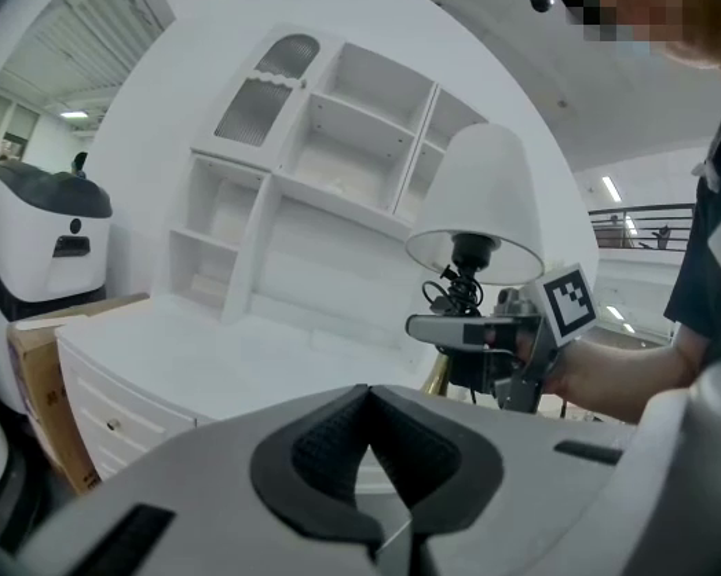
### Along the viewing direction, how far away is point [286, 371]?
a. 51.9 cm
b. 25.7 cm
a

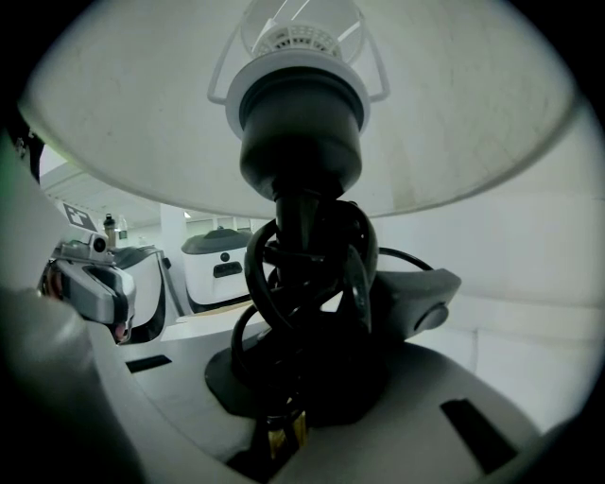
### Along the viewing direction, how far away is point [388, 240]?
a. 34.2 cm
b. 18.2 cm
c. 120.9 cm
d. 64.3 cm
a

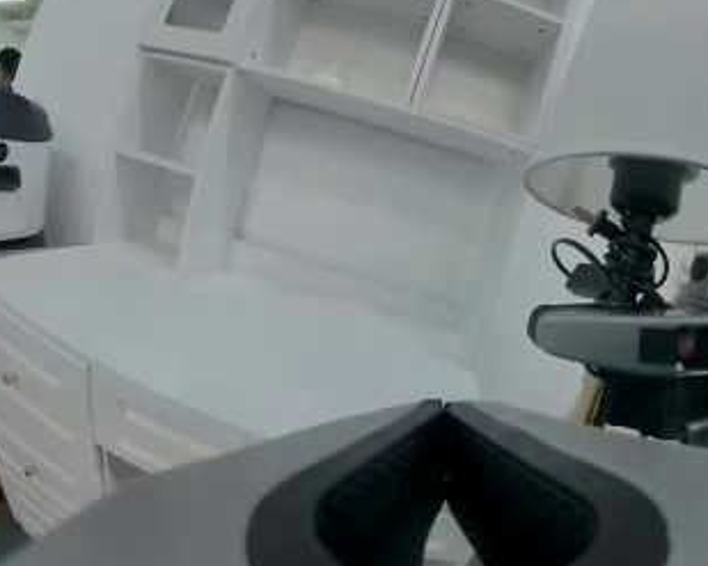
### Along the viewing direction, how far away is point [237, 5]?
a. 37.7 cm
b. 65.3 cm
b

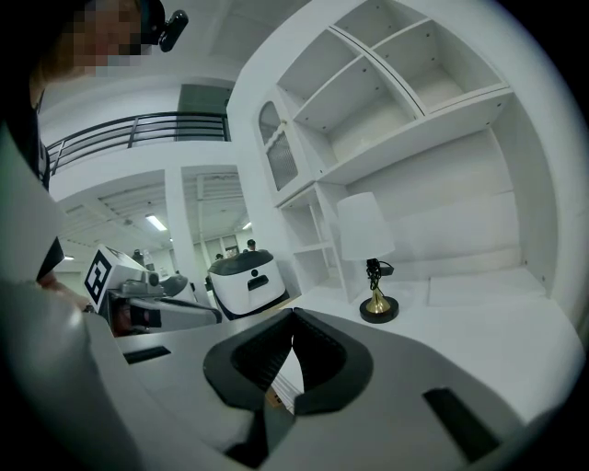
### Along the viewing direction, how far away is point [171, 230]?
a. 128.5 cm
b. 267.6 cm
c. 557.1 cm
a

